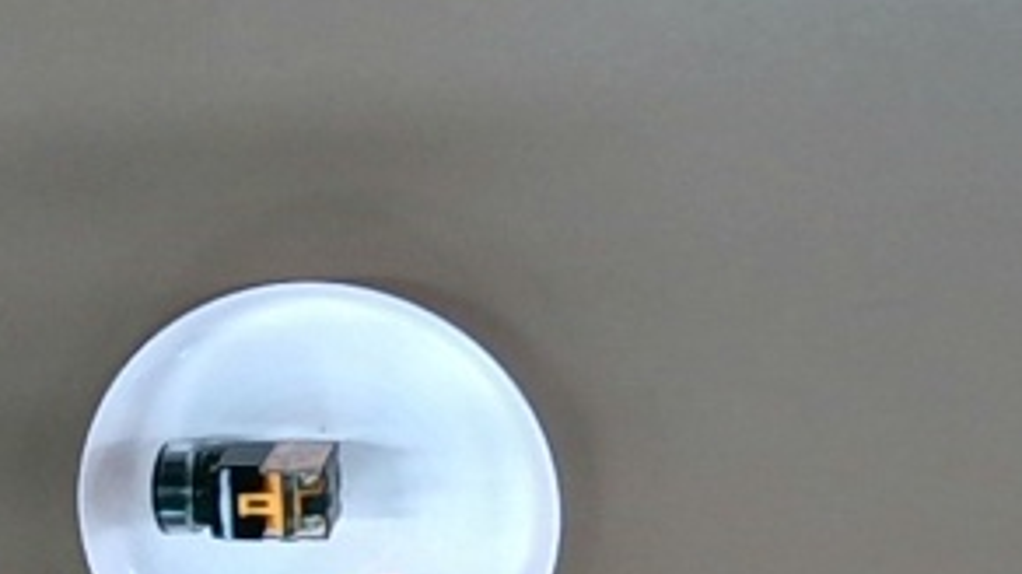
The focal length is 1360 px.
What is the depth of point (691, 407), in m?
0.523
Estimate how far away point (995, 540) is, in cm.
53.3
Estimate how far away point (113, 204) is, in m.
0.508
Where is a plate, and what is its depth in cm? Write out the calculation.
Pixel: (449, 502)
Opposite edges: (78, 509), (558, 509)
Apparent size = 558 − 78 = 480 px
Physical size ≈ 18.5 cm
Distance from the camera = focal length × physical size / apparent size = 1360 × 18.5 / 480 = 52.4 cm
